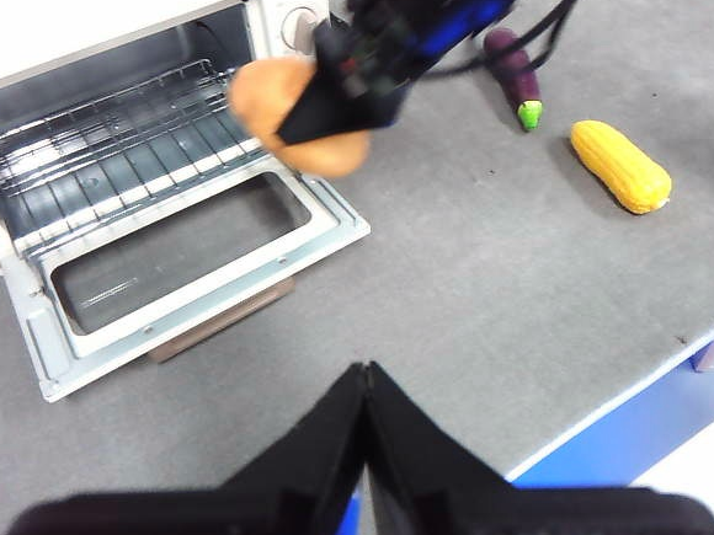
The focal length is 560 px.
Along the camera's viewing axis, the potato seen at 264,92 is 38 centimetres out.
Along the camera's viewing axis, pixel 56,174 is 56 centimetres out.
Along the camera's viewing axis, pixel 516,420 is 44 centimetres out.
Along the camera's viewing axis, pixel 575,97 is 67 centimetres out.
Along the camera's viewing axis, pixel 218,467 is 43 centimetres out.
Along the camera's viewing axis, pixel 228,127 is 59 centimetres out.
